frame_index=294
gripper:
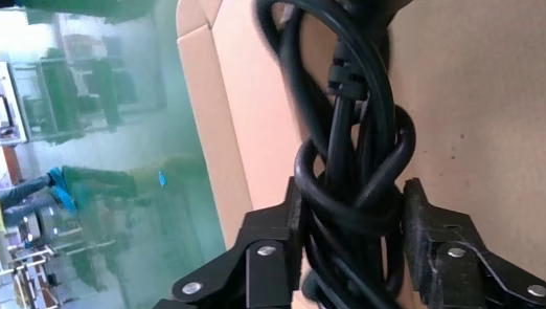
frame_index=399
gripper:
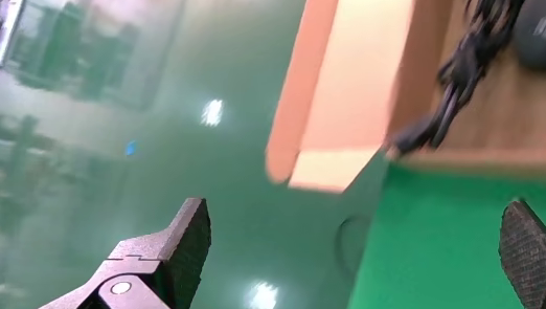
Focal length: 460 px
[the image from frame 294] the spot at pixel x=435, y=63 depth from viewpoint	22.0 centimetres
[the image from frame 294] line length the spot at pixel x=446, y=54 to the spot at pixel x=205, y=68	23.8 centimetres
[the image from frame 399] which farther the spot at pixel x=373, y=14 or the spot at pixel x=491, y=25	the spot at pixel x=373, y=14
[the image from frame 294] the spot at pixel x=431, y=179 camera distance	24.0 centimetres
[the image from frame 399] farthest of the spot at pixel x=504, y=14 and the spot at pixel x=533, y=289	the spot at pixel x=504, y=14
